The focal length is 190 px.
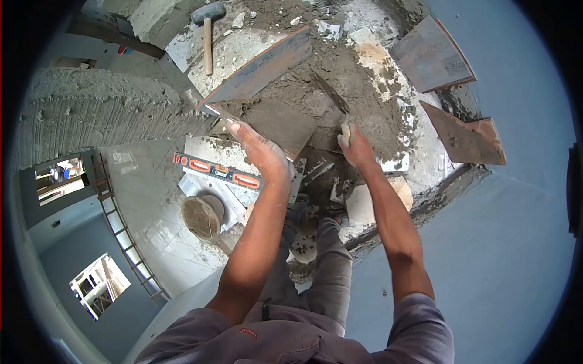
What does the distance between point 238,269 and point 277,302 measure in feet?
0.94

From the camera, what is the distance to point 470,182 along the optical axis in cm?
65.0

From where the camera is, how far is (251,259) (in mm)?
281

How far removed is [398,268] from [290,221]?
0.79 m

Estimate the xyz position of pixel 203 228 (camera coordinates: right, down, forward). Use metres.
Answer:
(-0.555, 0.233, 0.998)

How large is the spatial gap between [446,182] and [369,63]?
0.78 metres

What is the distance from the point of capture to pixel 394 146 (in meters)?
0.65

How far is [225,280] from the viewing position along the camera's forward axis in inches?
11.13

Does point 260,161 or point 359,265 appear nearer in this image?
point 260,161

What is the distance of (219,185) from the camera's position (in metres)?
1.02

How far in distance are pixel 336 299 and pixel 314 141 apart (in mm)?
554

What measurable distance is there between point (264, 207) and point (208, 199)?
0.80 metres

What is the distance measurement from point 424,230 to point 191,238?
3.37 meters

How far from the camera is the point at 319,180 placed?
0.97 m

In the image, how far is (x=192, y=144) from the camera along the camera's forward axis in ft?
2.64

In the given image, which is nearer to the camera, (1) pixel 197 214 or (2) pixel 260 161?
(2) pixel 260 161

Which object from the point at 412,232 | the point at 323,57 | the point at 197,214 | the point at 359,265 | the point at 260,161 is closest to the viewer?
the point at 260,161

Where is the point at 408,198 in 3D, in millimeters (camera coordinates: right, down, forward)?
(536, 41, 783)

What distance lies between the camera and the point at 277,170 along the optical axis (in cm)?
26.8

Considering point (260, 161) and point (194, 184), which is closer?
point (260, 161)

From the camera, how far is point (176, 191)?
2.79m

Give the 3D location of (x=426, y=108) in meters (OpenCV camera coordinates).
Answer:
(0.676, -0.425, 0.727)

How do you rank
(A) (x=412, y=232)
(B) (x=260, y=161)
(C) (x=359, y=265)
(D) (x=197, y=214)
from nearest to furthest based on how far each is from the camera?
(B) (x=260, y=161)
(A) (x=412, y=232)
(C) (x=359, y=265)
(D) (x=197, y=214)
